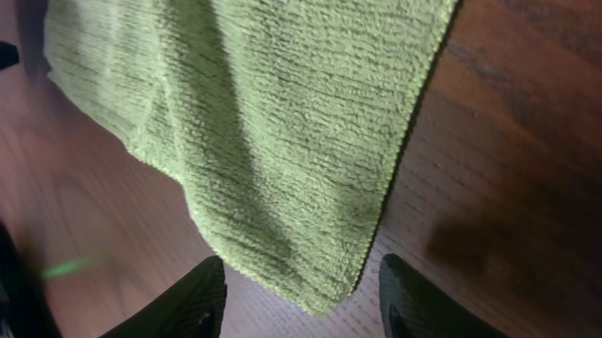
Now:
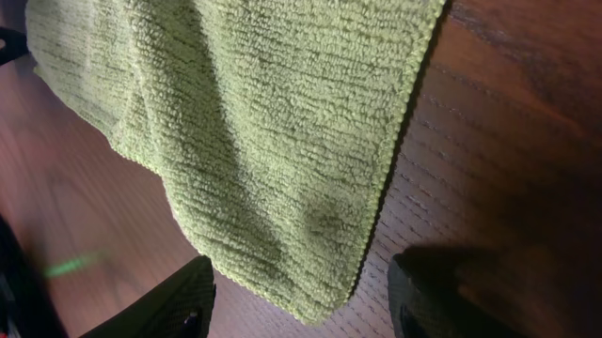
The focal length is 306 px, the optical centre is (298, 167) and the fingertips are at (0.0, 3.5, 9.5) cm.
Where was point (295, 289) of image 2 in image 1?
[304, 284]
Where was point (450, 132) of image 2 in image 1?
[444, 147]
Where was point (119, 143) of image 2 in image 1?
[137, 147]
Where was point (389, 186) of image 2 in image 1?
[391, 192]
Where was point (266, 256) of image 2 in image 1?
[278, 254]
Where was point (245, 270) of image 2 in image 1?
[258, 266]
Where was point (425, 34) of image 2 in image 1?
[425, 64]
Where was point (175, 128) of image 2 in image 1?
[198, 135]
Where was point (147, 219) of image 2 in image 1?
[157, 220]
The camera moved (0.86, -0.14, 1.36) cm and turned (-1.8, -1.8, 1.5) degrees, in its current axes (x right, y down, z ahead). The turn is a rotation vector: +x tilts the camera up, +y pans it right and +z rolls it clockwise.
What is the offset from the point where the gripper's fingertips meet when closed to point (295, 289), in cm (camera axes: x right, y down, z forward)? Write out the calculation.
Match in image 1: (304, 284)
Lens distortion: small
With the camera's turn undone = (304, 284) rotated by (1.8, 1.8, -1.5) degrees = (316, 273)
Disparity in x = 316 - 295 = 21 px
Pixels from centre = 316 - 298 = 18 px
Depth = (focal length * move right - pixels from centre * move ahead) / disparity = (306 * 0.86 - 18 * 1.36) / 21 = (263.16 - 24.48) / 21 = 238.68 / 21 = 11.4 cm
Right of the camera = (x - centre x) * depth / focal length = (295 - 298) * 11.4 / 306 = -0.1 cm
Down from the camera = (y - centre y) * depth / focal length = (289 - 167) * 11.4 / 306 = 4.5 cm
Offset = (right, down, depth) - fingertips = (-0.1, 4.5, 11.4) - (0.0, 3.5, 9.5) = (-0.1, 1.0, 1.9) cm
If I closed now, would that point be between the fingertips? maybe
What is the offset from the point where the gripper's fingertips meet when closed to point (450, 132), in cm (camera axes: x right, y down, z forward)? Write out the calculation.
Match in image 1: (444, 147)
Lens distortion: small
With the camera's turn undone = (444, 147) rotated by (1.8, 1.8, -1.5) degrees = (456, 133)
Disparity in x = 456 - 450 = 6 px, too small to triangulate
Estimated depth ≈ 8.1 cm
Right of the camera = (x - centre x) * depth / focal length = (450 - 298) * 8.1 / 306 = 4.0 cm
Down from the camera = (y - centre y) * depth / focal length = (132 - 167) * 8.1 / 306 = -0.9 cm
Offset = (right, down, depth) - fingertips = (4.0, -0.9, 8.1) - (0.0, 3.5, 9.5) = (4.0, -4.4, -1.4) cm
If I closed now, would that point be between the fingertips? no
